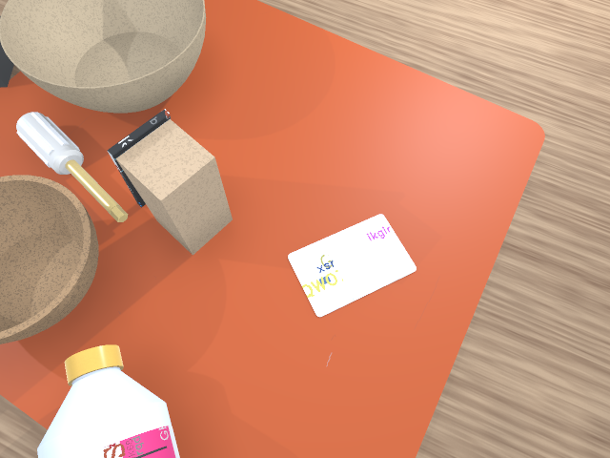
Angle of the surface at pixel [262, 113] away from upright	90°
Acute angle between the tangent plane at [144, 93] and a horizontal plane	72°
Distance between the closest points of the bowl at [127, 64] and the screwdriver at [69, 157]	2.1 cm
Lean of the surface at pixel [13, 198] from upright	17°
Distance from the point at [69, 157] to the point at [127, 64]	11.7 cm
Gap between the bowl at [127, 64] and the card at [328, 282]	16.4 cm
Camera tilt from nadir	25°
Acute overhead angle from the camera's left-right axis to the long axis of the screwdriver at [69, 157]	43°
